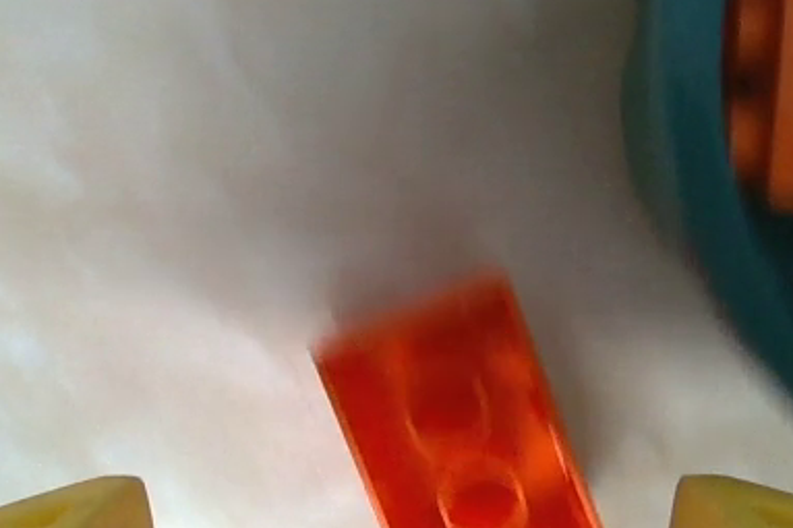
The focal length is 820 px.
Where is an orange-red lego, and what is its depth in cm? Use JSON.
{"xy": [439, 396], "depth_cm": 12.5}
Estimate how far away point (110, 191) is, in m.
0.145
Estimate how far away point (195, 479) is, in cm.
14.7
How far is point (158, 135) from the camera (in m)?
0.144
